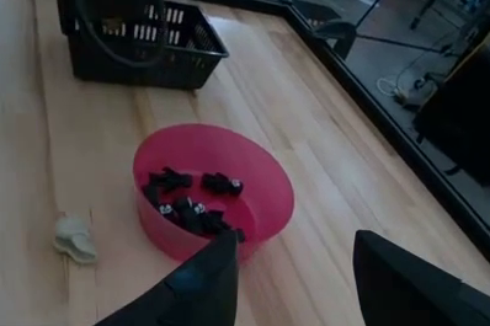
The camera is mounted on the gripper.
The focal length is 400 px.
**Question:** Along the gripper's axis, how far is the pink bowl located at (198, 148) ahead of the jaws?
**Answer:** 22.5 centimetres

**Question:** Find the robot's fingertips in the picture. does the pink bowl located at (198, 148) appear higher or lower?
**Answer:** higher

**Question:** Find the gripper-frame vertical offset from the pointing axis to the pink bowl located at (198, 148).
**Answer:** 3.8 centimetres down

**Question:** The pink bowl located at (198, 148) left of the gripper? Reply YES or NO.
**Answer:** YES

